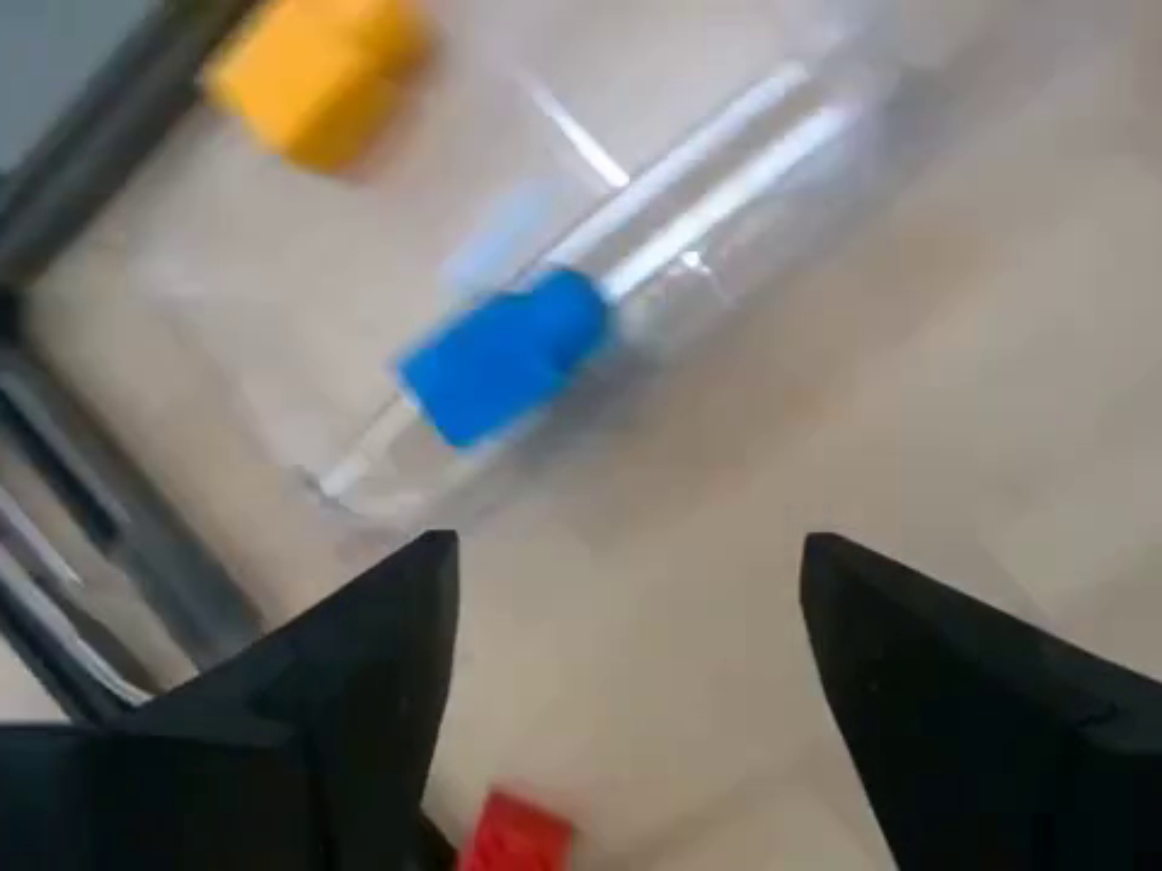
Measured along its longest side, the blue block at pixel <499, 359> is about 62 millimeters.
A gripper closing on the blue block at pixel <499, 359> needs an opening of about 34 millimeters.
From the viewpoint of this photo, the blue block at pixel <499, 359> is 216 millimeters away.
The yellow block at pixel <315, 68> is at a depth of 214 millimeters.
